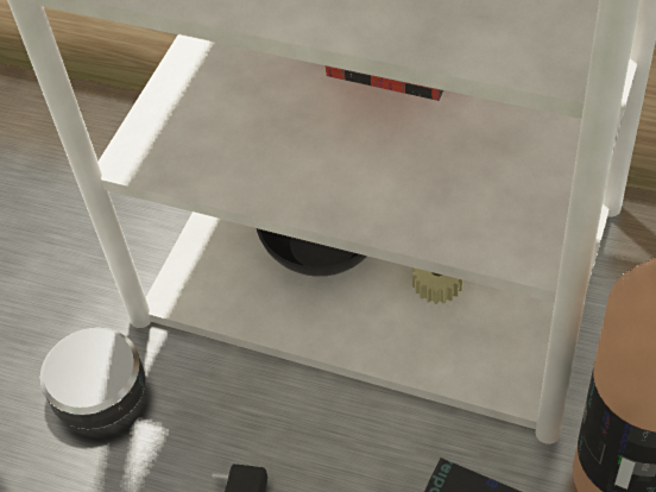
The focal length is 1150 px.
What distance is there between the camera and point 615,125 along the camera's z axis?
2.099ft

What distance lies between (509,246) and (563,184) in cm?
7.1

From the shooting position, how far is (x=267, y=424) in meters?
0.972

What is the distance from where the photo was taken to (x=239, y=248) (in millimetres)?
1070

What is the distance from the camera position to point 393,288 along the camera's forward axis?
3.383 feet

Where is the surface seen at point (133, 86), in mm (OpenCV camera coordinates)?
(-216, -178, 1275)

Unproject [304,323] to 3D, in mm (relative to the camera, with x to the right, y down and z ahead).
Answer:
(-20, 69, 1015)

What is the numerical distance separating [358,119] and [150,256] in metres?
0.290

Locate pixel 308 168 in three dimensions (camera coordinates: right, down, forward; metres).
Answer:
(-0.015, -0.060, 0.876)

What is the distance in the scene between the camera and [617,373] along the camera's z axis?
2.459 ft

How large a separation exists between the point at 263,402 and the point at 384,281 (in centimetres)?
15.6

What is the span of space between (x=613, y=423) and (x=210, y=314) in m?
0.389

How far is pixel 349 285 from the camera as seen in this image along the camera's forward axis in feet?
3.400

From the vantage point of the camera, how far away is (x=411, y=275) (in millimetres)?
1038

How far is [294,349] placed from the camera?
3.280ft

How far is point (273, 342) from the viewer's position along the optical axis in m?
1.006
